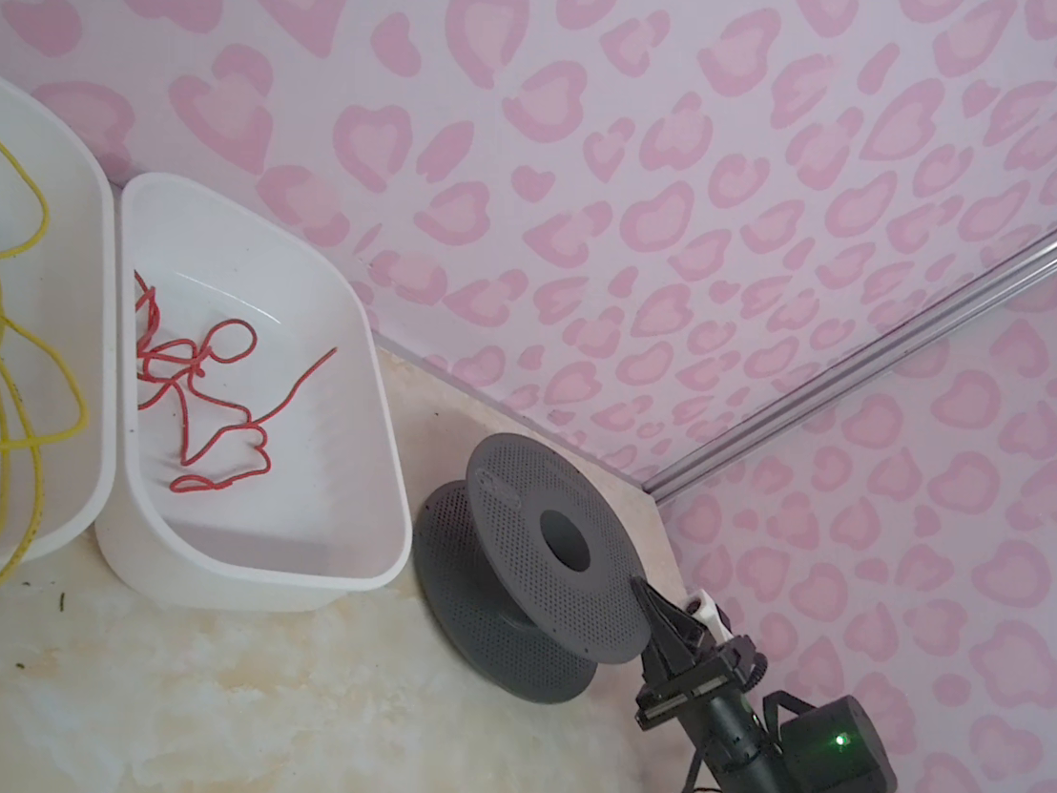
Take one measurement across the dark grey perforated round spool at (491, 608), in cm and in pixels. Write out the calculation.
Real span ≈ 18.5 cm
Opposite edges: (420, 511), (559, 701)
Apparent span = √((559 − 420)² + (701 − 511)²) = 235 px
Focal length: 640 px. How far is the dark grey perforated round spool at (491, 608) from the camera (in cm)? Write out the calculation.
Distance = focal length × real span / apparent span = 640 × 18.5 / 235 = 50.4 cm
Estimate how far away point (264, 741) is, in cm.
33.3
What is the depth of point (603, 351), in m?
0.732
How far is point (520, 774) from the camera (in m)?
0.471
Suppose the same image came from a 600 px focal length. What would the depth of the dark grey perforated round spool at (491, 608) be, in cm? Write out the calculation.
Distance = focal length × real span / apparent span = 600 × 18.5 / 235 = 47.2 cm
